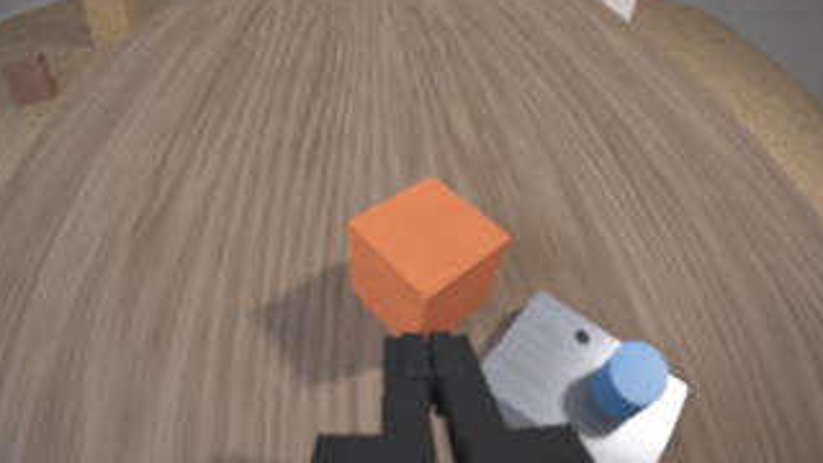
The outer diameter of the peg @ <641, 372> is 2.9 centimeters.
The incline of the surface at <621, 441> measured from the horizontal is 0°.
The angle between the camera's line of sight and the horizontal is 47°.
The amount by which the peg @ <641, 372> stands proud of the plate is 1.7 centimeters.
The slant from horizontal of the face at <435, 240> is 0°.
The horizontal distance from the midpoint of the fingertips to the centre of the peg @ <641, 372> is 9.1 centimeters.
